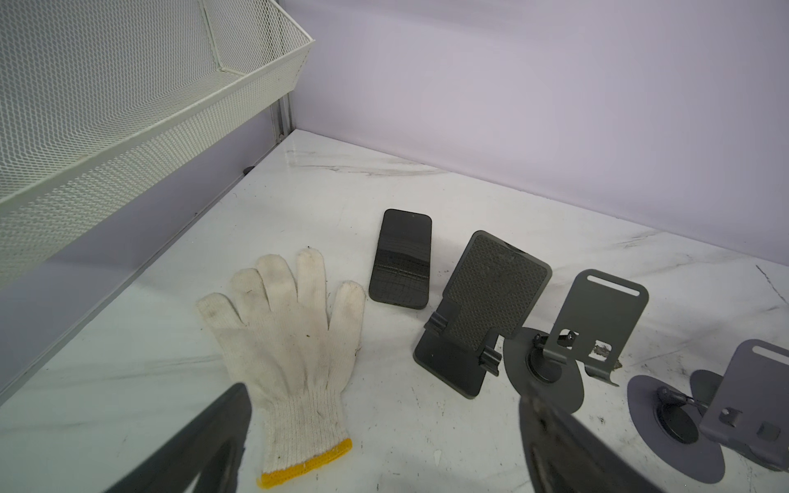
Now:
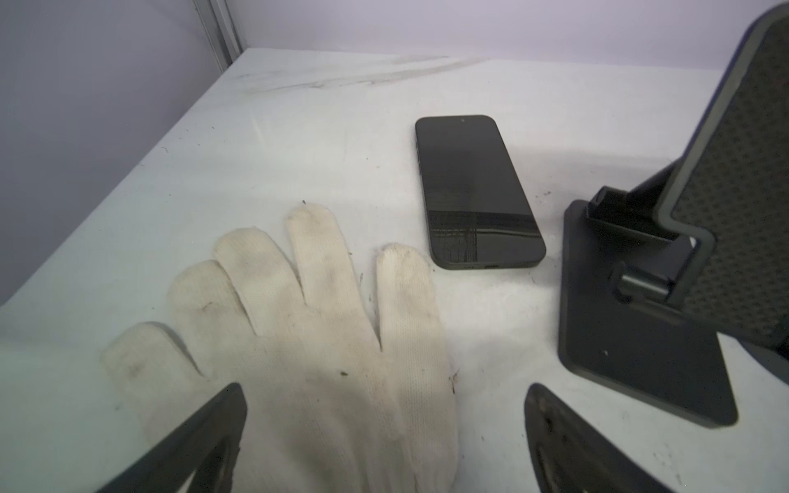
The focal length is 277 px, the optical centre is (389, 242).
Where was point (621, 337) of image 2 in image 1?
[444, 351]
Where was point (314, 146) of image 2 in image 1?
[322, 211]
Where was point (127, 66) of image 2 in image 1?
[224, 140]
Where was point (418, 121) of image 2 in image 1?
[387, 210]
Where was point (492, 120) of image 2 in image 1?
[430, 219]
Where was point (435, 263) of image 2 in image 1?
[369, 296]
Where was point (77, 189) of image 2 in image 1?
[182, 208]
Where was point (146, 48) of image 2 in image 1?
[236, 129]
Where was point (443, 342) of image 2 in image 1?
[358, 334]
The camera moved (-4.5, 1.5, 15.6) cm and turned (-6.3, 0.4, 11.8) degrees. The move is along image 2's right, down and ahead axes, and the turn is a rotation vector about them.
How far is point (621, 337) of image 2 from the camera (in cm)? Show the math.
Same point in image 1: (444, 351)
Lens distortion: small
Without the rotation = (444, 351) rotated by (6.3, -0.4, -11.8) degrees = (458, 305)
Disparity in x = 458 - 621 = -163 px
Pixels from centre = 458 - 389 = 69 px
Depth = (focal length * move right - pixels from centre * move ahead) / disparity = (277 * (-4.5) - 69 * 15.6) / (-163) = (-1246.5 - 1076.4) / (-163) = -2322.9 / (-163) = 14.3 cm
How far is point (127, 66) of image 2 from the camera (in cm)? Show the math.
Same point in image 1: (224, 140)
Lens distortion: small, but non-square pixels can throw off triangulation
Depth: about 25.7 cm
